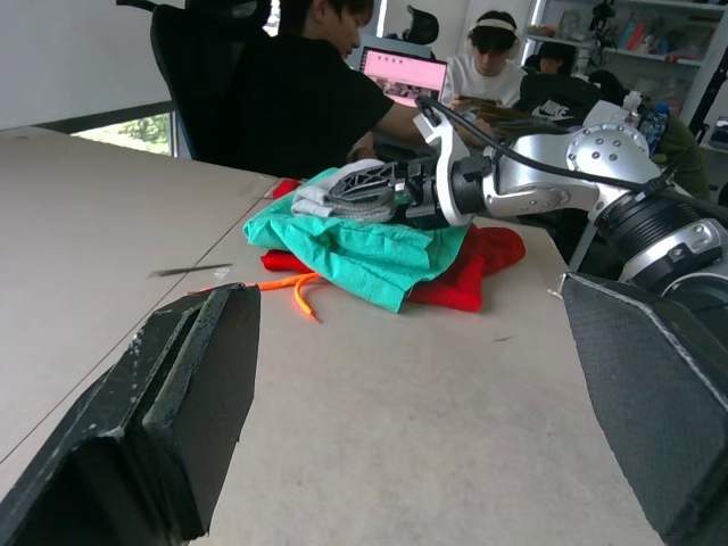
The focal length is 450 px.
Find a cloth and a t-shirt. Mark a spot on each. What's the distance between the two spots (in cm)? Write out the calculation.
Cloth: pixel (375, 261), depth ~ 38.5 cm
T-shirt: pixel (289, 80), depth ~ 92.4 cm
Difference across the image ~ 42.0 cm
Depth difference = 92.4 - 38.5 = 53.9 cm
Straight-line distance = sqrt(difference across the image**2 + depth difference**2) = sqrt(42.0**2 + 53.9**2) = 68.3 cm
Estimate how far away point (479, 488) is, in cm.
24.1
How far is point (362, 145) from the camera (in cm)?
100.6
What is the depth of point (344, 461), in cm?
24.3
